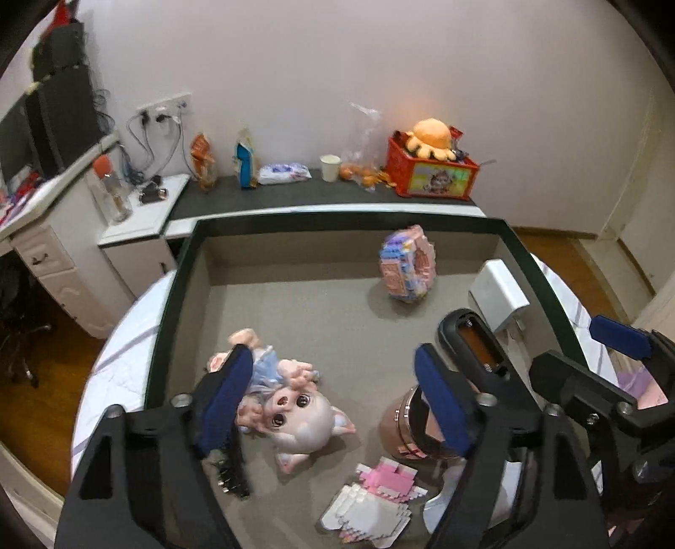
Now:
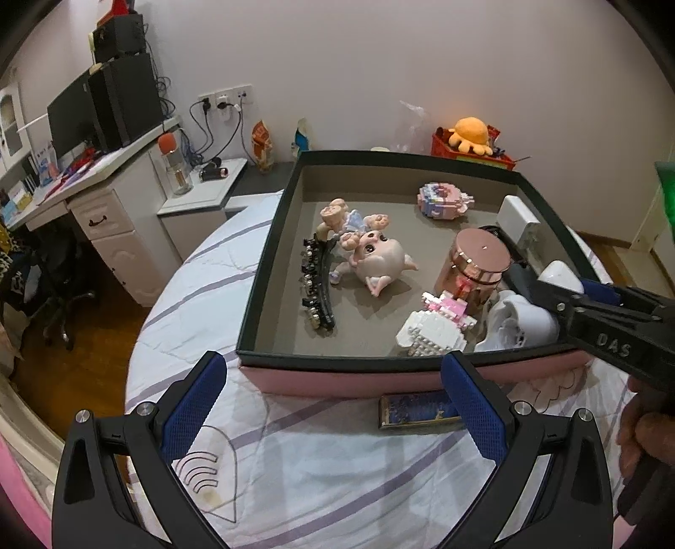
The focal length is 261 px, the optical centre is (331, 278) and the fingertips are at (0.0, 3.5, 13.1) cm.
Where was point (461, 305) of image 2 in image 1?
[407, 476]
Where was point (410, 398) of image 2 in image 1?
out of view
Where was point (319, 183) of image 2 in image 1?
[231, 257]
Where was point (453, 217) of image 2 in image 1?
[416, 299]
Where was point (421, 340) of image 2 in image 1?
[350, 530]
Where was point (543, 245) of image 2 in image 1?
[529, 327]
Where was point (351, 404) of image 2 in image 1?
out of view
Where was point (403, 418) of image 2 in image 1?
out of view
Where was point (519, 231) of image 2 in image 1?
[501, 316]
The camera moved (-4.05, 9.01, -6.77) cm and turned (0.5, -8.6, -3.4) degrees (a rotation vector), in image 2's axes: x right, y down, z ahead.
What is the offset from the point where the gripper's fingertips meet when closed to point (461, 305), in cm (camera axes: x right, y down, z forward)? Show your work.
Match in image 1: (407, 476)
Lens distortion: too large to triangulate
Depth by eye: about 16.2 cm
Right of the camera: about 8.9 cm
Down from the camera: about 1.8 cm
From the fingertips = (right, down, depth) - fingertips = (8.9, 1.8, 16.2) - (0.0, 3.5, 13.1) = (8.9, -1.7, 3.1) cm
Between the fingers? no
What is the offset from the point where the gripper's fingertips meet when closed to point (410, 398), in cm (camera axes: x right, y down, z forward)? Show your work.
Match in image 1: out of view, so can't triangulate
Depth by eye: about 13.9 cm
Right of the camera: about 4.7 cm
Down from the camera: about 7.2 cm
From the fingertips = (right, down, depth) - fingertips = (4.7, 7.2, 13.9) - (0.0, 3.5, 13.1) = (4.7, 3.7, 0.8) cm
Between the fingers? no
